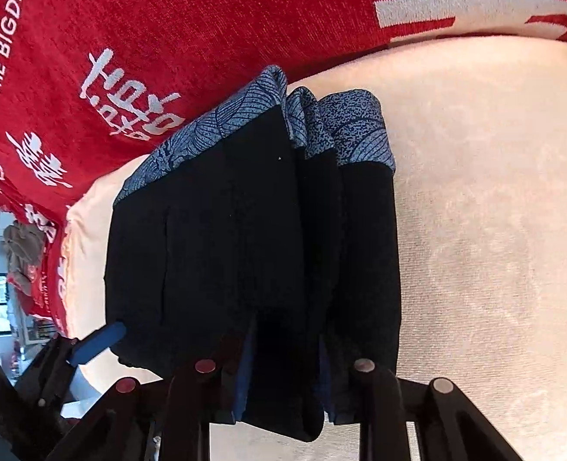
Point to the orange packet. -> I can't tell, because I don't see any orange packet.
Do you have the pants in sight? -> Yes
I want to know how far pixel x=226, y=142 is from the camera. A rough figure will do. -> Roughly 0.15 m.
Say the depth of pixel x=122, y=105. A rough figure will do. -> Maybe 0.24 m.
